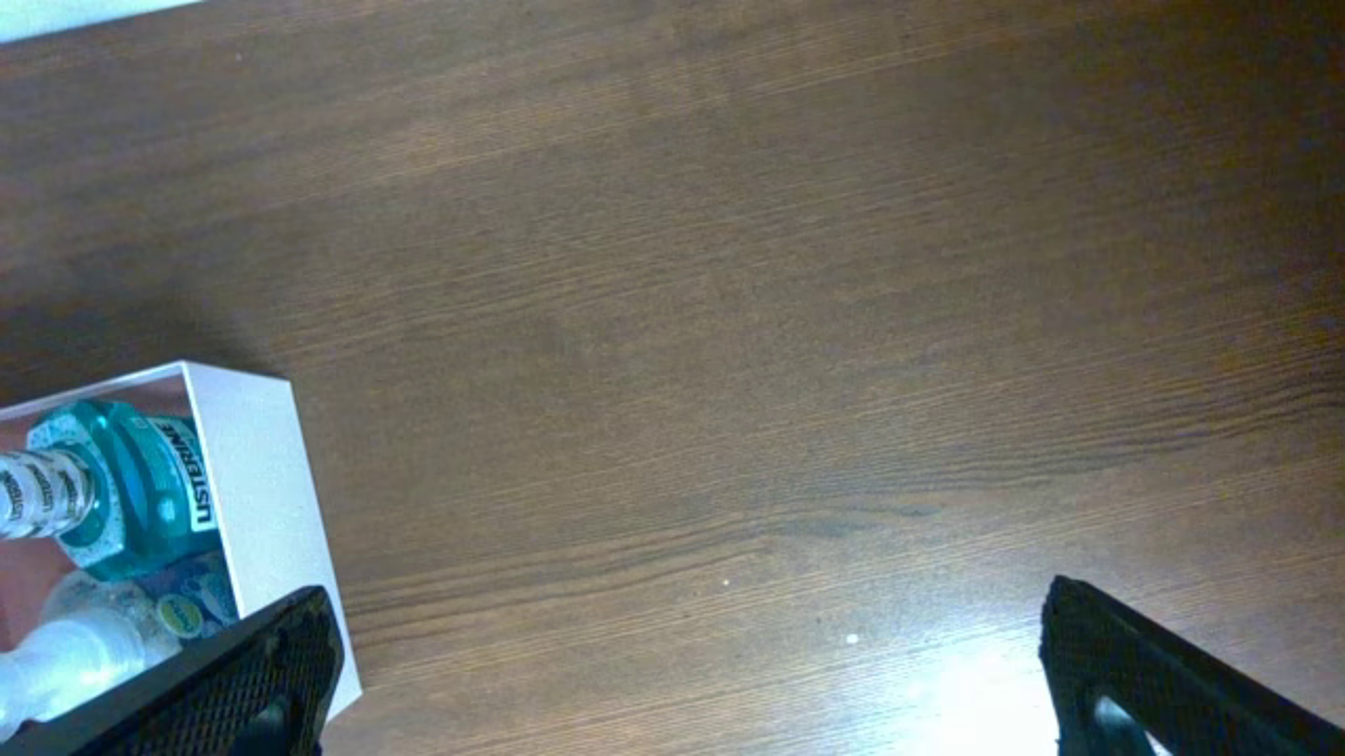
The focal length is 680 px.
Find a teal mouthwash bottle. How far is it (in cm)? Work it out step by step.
Position in the image: (106, 490)
Opposite edges: (110, 404), (110, 580)
Apparent size = 580 - 404 = 176 px
Physical size ≈ 7.4 cm
Distance = focal length * physical size / apparent size = 680 * 7.4 / 176 = 28.6 cm
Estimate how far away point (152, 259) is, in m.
0.419
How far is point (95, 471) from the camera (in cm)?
27.8
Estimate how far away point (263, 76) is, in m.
0.434
